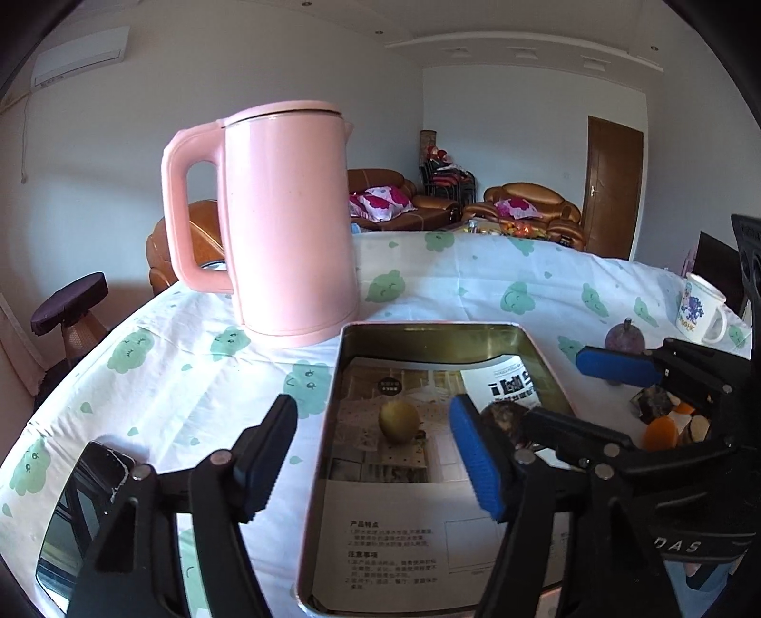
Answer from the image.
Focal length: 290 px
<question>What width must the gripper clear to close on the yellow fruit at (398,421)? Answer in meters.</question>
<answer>0.026 meters</answer>
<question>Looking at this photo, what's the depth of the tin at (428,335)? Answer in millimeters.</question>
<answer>234 millimeters</answer>
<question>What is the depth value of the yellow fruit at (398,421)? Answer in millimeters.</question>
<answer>171 millimeters</answer>
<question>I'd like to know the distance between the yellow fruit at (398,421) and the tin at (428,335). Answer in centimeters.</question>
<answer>8.6 centimeters</answer>
